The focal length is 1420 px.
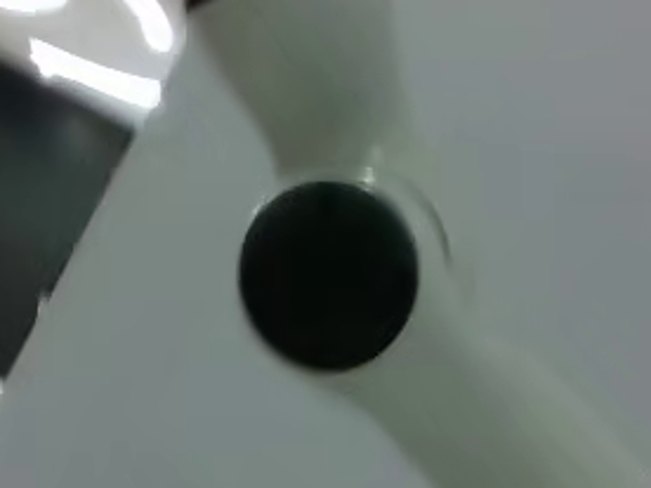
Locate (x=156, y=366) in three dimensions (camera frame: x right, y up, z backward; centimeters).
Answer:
(-9.5, -6.9, -79.7)

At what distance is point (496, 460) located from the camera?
0.438 m

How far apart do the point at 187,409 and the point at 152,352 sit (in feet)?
0.124

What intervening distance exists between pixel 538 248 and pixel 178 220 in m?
0.200

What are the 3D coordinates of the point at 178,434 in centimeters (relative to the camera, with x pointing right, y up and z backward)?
(-8.3, -10.7, -79.3)

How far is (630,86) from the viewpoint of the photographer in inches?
30.87

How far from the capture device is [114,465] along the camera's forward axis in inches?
31.31

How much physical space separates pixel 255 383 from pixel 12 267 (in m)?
2.264

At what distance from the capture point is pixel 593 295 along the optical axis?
777 millimetres

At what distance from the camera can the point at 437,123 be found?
0.794m

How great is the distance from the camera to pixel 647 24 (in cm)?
78.2

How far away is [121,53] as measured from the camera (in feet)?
9.204

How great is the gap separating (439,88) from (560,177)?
0.269 ft

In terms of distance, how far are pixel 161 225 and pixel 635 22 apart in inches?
10.97

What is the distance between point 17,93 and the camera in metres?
3.006

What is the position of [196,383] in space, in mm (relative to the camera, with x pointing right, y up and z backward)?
(-72, -78, -794)

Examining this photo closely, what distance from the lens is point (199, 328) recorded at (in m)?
0.795

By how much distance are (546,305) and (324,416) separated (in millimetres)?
135
